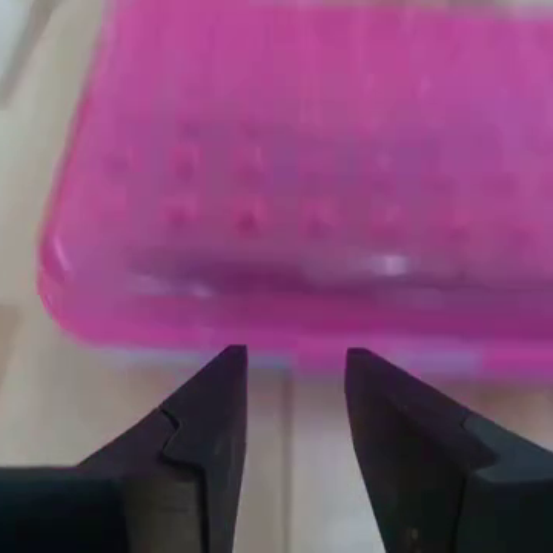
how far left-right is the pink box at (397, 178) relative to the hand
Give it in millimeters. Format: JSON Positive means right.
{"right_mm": 29}

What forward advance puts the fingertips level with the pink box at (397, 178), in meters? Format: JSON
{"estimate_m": 0.041}

